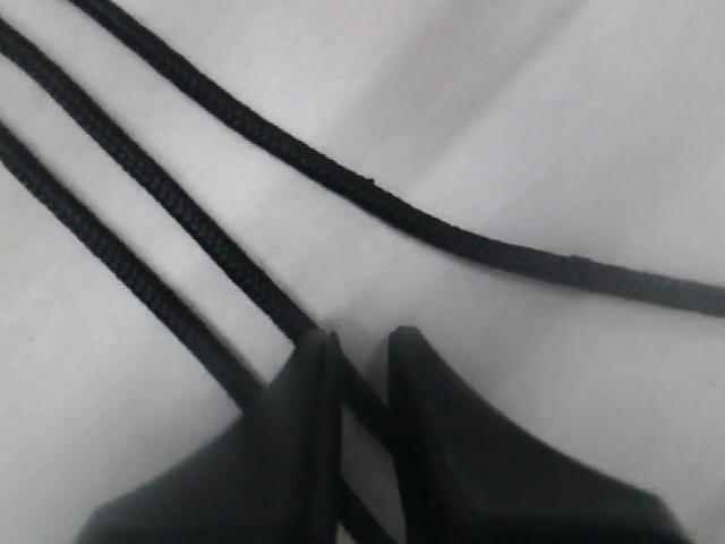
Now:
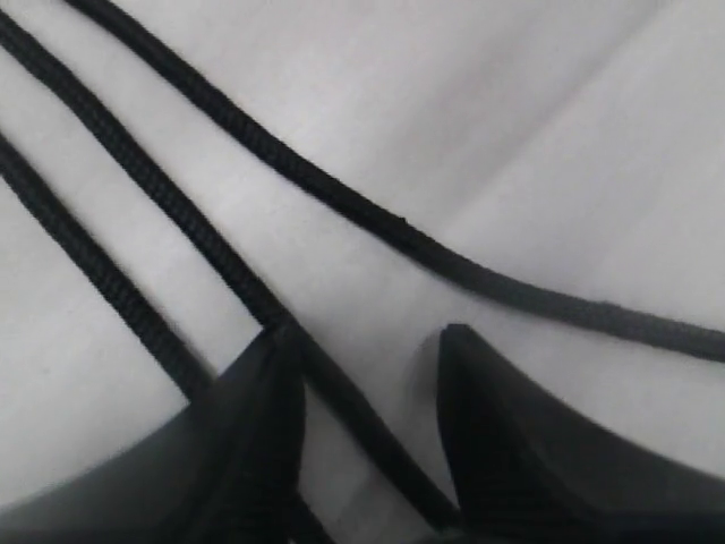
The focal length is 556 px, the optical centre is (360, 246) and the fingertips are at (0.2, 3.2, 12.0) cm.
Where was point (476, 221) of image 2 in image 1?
[446, 179]
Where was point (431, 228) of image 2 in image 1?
[400, 187]
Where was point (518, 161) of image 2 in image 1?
[488, 114]
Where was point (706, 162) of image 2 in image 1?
[683, 106]
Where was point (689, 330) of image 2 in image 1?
[660, 281]
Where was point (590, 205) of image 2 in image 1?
[562, 156]
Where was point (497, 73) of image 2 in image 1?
[465, 24]
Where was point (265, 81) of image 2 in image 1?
[229, 45]
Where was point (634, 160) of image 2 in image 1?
[607, 107]
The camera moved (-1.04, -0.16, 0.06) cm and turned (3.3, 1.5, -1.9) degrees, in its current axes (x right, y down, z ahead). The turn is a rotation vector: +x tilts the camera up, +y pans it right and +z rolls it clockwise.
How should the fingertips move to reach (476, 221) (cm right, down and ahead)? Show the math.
Match in image 1: (446, 179)
Lens distortion: small
Without the rotation = (446, 179) rotated by (-3.3, -1.5, 1.9) degrees = (432, 214)
Shift in x = 432 − 476 = -44 px
Pixels from centre = 432 − 360 = 72 px
Depth = (focal length × move right − pixels from centre × move ahead) ÷ shift = (556 × (-1.04) − 72 × 0.06) ÷ (-44) = (-578.24 − 4.32) ÷ (-44) = -582.56 ÷ (-44) = 13.2 cm
Right of the camera = (x − centre x) × depth ÷ focal length = (476 − 360) × 13.2 ÷ 556 = 2.8 cm
Down from the camera = (y − centre y) × depth ÷ focal length = (221 − 246) × 13.2 ÷ 556 = -0.6 cm
Offset = (right, down, depth) − fingertips = (2.8, -0.6, 13.2) − (0.2, 3.2, 12.0) = (2.6, -3.8, 1.2) cm
Between the fingers? no
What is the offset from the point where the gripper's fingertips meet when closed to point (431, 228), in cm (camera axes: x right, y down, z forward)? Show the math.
Match in image 1: (400, 187)
Lens distortion: small
Without the rotation = (400, 187) rotated by (-3.3, -1.5, 1.9) degrees = (387, 220)
Shift in x = 387 − 431 = -44 px
Pixels from centre = 387 − 360 = 27 px
Depth = (focal length × move right − pixels from centre × move ahead) ÷ shift = (556 × (-1.04) − 27 × 0.06) ÷ (-44) = (-578.24 − 1.62) ÷ (-44) = -579.86 ÷ (-44) = 13.2 cm
Right of the camera = (x − centre x) × depth ÷ focal length = (431 − 360) × 13.2 ÷ 556 = 1.7 cm
Down from the camera = (y − centre y) × depth ÷ focal length = (228 − 246) × 13.2 ÷ 556 = -0.4 cm
Offset = (right, down, depth) − fingertips = (1.7, -0.4, 13.2) − (0.2, 3.2, 12.0) = (1.5, -3.6, 1.2) cm
Between the fingers? no
